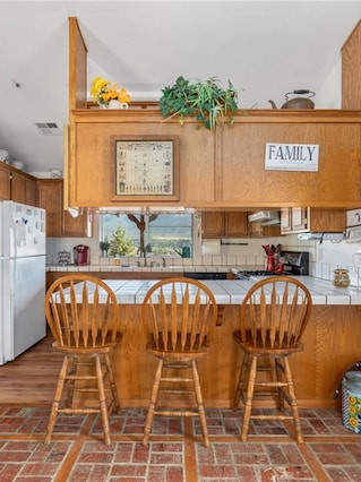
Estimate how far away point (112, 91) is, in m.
2.430
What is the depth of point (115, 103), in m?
2.420
